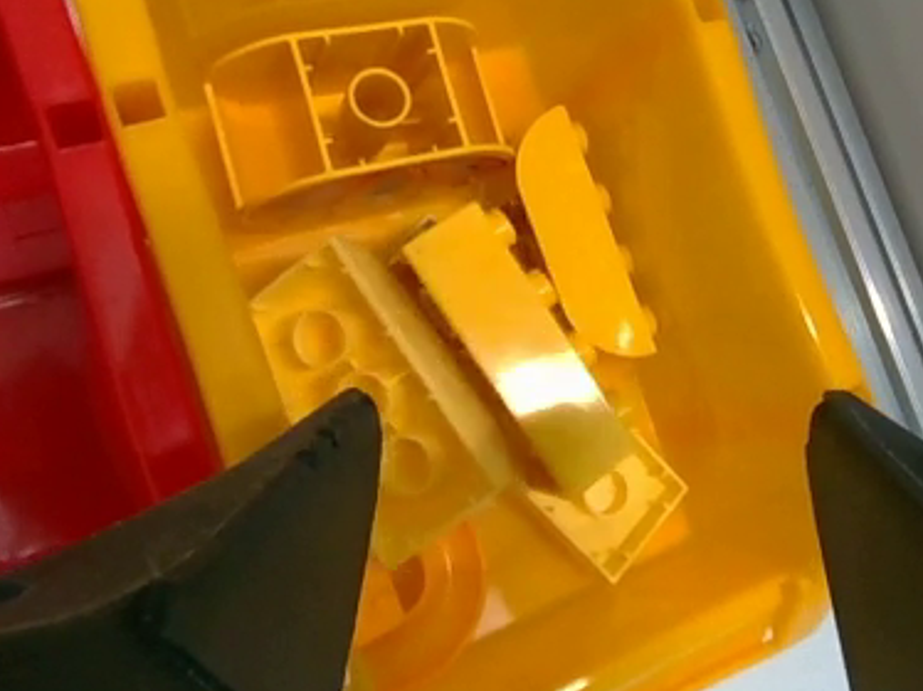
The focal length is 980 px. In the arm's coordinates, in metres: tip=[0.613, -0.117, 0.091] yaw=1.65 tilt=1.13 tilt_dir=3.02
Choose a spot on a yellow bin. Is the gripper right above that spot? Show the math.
Yellow bin: pixel (477, 6)
Where the gripper would land: (476, 433)
Gap right in the picture ≈ 0.000 m
Gap up in the picture ≈ 0.102 m
Picture right, in the arm's axes = (cos(yaw), sin(yaw)) = (cos(1.65), sin(1.65)) = (-0.079, 0.997)
Picture up, in the arm's axes = (-sin(yaw), cos(yaw)) = (-0.997, -0.079)
Move = gap right * picture right + gap up * picture up = 0.000 * (-0.079, 0.997) + 0.102 * (-0.997, -0.079) = (-0.102, -0.008) m
Target = tip + move = (0.613, -0.117) + (-0.102, -0.008) = (0.511, -0.125) m
Distance to move = sqrt((-0.102)^2 + (-0.008)^2) = 0.102 m
Lined up (within 0.02 m)? 0.102 >= 0.02, so no
